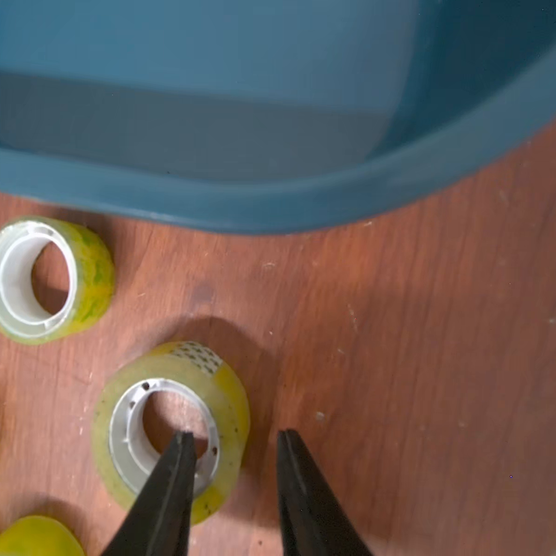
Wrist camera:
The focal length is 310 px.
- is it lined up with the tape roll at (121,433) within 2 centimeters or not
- No
